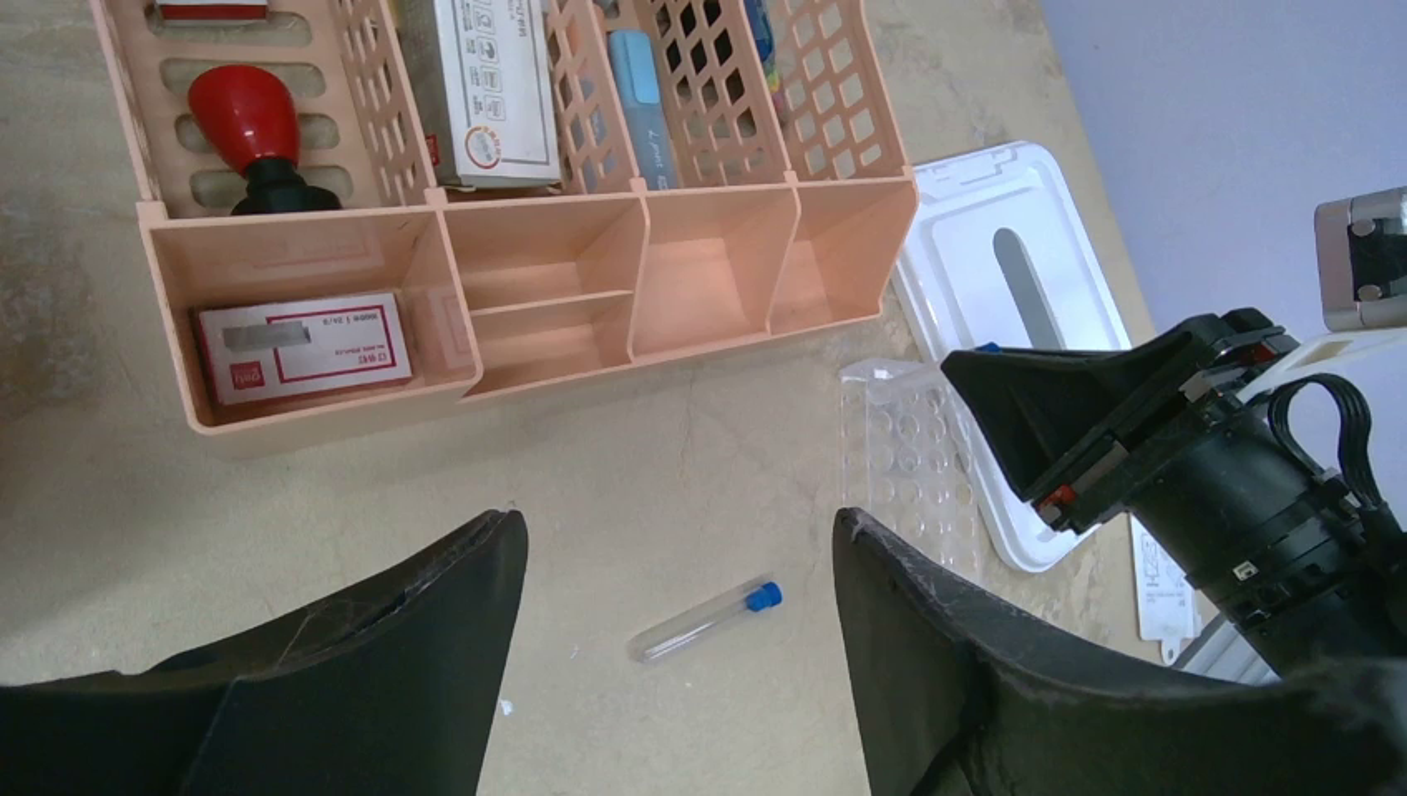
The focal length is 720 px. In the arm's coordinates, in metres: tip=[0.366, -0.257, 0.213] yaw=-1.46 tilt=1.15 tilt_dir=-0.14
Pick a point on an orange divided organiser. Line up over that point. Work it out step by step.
Orange divided organiser: pixel (603, 277)
Spot straight below the gripper: (473, 557)
Error right in the picture ≈ 0.038 m
Error up in the picture ≈ 0.126 m
Picture right, in the arm's axes = (cos(yaw), sin(yaw)) = (cos(-1.46), sin(-1.46)) = (0.111, -0.994)
Picture up, in the arm's axes = (-sin(yaw), cos(yaw)) = (0.994, 0.111)
Move = error right × picture right + error up × picture up = 0.038 × (0.111, -0.994) + 0.126 × (0.994, 0.111) = (0.129, -0.024) m
Goal = tip + move = (0.366, -0.257) + (0.129, -0.024) = (0.495, -0.281) m
Distance to move = √(0.129² + (-0.024)²) = 0.131 m
Lined up to begin with (within 0.02 m)? 0.131 ≥ 0.02, so no
